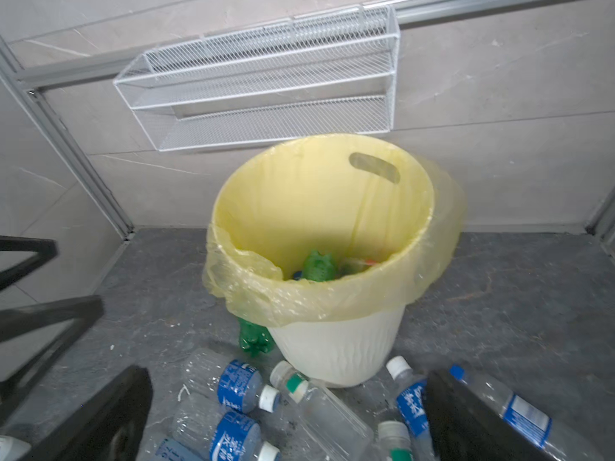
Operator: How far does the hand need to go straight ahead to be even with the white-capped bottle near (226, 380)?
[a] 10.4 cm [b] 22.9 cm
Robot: b
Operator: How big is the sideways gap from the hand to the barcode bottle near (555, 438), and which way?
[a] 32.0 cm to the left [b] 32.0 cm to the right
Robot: b
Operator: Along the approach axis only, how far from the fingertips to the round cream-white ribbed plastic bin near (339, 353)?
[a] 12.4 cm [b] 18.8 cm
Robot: b
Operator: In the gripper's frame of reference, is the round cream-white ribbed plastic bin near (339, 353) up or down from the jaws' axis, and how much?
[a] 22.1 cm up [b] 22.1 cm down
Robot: b
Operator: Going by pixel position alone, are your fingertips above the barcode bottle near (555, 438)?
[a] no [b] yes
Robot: b
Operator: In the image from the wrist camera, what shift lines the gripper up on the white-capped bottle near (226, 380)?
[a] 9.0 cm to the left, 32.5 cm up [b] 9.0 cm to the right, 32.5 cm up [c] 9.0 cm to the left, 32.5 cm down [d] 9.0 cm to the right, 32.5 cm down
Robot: c
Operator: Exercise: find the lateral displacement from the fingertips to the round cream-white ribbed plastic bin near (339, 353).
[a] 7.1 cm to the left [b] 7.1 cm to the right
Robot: b
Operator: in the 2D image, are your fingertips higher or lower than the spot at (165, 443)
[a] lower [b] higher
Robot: b
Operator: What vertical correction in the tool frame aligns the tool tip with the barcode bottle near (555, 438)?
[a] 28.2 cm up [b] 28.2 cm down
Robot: b
